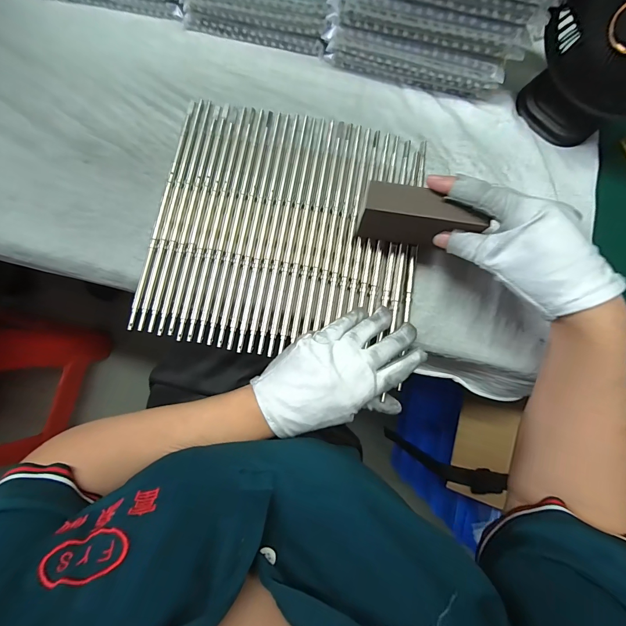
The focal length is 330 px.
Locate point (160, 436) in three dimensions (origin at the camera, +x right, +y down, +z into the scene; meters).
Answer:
(-0.129, 0.102, 0.267)

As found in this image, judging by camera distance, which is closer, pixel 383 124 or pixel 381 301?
pixel 381 301

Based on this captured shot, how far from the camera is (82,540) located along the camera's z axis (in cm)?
19.2

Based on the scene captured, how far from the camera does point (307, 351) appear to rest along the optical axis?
0.902 ft

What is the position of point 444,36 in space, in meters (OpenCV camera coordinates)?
(0.126, -0.268, 0.321)

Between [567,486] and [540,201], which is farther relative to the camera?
[567,486]

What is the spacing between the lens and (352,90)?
37.5 cm

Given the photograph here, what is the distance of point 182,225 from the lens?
326 millimetres

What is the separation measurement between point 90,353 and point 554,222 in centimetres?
111.8

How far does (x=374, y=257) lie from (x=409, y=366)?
0.11 m

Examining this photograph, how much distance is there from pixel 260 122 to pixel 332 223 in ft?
0.47

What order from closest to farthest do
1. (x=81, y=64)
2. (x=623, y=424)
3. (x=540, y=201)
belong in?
1. (x=540, y=201)
2. (x=623, y=424)
3. (x=81, y=64)

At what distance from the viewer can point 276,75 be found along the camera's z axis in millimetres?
375

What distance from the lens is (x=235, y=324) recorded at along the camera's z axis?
12.37 inches

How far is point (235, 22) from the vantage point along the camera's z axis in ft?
1.19

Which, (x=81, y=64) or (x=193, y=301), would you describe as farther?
(x=81, y=64)

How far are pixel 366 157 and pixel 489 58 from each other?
0.475ft

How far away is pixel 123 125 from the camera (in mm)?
347

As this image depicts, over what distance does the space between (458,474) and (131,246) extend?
21.46 inches

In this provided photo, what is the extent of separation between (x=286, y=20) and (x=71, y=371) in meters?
1.00

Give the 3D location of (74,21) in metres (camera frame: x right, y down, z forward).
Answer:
(-0.281, -0.342, 0.356)

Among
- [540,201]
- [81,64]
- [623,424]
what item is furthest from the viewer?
[81,64]

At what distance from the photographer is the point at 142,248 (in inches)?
12.65
